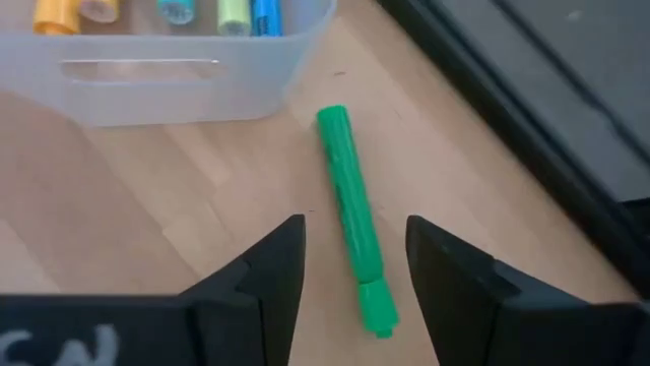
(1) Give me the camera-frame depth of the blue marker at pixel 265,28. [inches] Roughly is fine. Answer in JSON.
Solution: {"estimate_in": 7}
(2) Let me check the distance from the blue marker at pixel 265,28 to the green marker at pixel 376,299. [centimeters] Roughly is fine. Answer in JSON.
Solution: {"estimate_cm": 15}
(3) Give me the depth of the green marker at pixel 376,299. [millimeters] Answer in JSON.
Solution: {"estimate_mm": 164}
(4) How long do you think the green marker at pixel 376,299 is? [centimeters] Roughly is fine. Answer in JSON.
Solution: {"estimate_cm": 12}
